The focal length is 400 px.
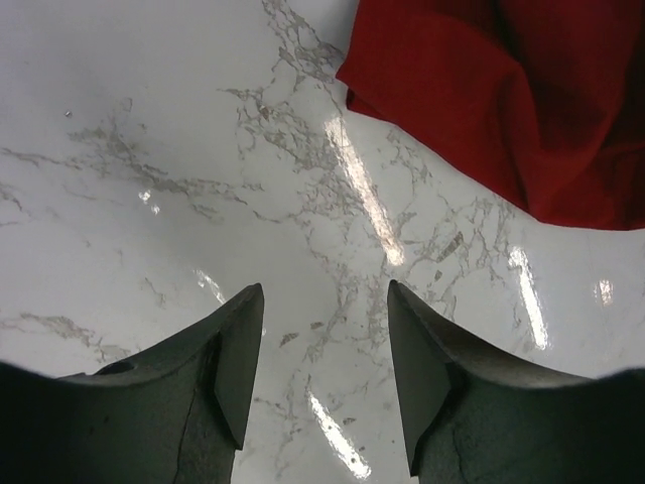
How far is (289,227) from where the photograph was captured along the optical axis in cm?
23.1

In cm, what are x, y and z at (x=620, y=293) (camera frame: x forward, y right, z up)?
(35.3, 26.3, -4.6)

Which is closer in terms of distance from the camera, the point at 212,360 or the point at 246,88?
the point at 212,360

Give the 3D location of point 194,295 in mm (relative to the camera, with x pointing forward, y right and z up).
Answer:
(225, -77, -30)

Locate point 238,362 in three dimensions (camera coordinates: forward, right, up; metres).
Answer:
(0.109, -0.025, -0.033)

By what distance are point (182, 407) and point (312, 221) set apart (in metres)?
0.172

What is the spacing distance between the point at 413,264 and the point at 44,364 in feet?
0.735

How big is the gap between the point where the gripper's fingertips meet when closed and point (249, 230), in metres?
0.090

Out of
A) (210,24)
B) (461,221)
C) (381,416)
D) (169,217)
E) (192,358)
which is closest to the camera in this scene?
(192,358)

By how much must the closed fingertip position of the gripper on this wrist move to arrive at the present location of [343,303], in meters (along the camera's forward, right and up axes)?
(0.110, 0.011, -0.020)

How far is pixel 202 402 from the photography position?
0.078 meters

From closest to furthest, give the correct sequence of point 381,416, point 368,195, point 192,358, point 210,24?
point 192,358, point 210,24, point 368,195, point 381,416

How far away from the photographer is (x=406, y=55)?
19.4 cm

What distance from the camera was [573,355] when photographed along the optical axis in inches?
14.13

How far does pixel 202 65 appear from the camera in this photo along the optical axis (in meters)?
0.190

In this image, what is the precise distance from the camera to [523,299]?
314 mm

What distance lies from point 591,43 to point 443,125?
78 mm

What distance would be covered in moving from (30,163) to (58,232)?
3.4cm

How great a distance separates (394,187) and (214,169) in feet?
0.353

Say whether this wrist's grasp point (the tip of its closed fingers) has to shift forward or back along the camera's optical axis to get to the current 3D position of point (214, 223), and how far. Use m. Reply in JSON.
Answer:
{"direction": "forward", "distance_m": 0.067}

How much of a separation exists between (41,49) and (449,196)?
0.229 m

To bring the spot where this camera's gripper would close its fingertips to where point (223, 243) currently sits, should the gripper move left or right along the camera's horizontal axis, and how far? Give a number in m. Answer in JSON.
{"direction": "left", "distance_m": 0.057}

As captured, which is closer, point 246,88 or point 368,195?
point 246,88

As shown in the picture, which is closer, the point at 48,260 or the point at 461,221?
the point at 48,260

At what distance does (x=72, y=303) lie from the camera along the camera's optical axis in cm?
20.5

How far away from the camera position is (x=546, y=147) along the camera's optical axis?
214 mm

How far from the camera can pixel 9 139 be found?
0.175 m
